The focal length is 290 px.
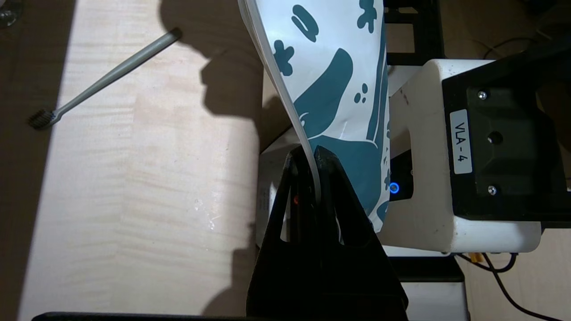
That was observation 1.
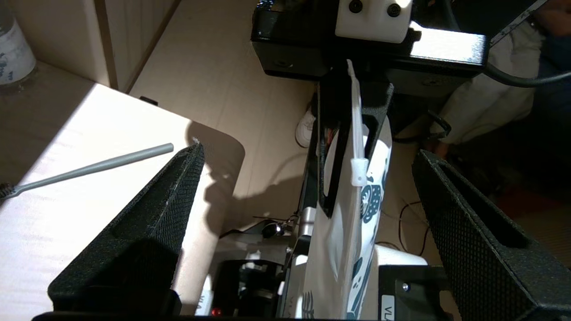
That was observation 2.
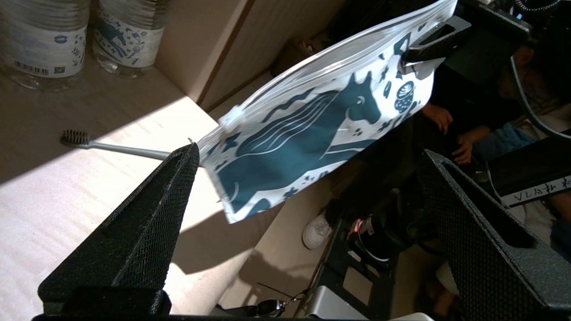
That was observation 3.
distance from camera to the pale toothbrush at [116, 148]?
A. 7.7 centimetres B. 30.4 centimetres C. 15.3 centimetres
B
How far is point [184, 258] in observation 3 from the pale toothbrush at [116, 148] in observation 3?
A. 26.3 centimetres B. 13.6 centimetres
B
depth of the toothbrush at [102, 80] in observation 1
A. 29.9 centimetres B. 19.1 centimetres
A
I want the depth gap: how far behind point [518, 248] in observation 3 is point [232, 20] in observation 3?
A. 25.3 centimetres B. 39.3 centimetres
A
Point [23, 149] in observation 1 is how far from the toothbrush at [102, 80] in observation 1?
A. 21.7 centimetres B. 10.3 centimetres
B
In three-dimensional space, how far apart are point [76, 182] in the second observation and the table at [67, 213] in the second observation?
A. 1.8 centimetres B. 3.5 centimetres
B
